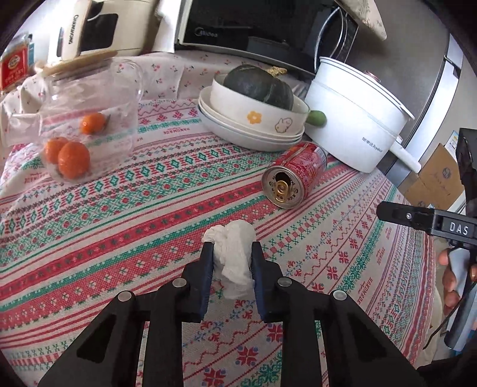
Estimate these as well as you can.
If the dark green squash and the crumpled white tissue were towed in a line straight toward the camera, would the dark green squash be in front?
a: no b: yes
a
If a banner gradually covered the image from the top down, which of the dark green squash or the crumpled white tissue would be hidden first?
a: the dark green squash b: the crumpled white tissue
a
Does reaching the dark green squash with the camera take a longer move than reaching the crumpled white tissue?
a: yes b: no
a
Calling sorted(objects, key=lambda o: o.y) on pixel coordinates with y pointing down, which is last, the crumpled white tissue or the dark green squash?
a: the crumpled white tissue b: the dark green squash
a
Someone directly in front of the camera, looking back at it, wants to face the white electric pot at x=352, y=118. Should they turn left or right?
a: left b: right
a
